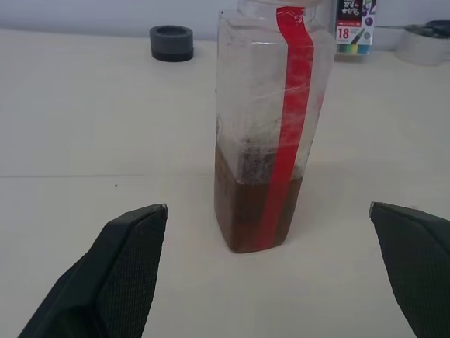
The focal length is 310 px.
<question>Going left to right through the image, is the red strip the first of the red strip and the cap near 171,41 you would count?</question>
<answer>no</answer>
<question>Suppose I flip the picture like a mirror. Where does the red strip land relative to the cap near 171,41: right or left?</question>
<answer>left</answer>
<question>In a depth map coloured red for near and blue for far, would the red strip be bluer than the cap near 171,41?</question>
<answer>no</answer>
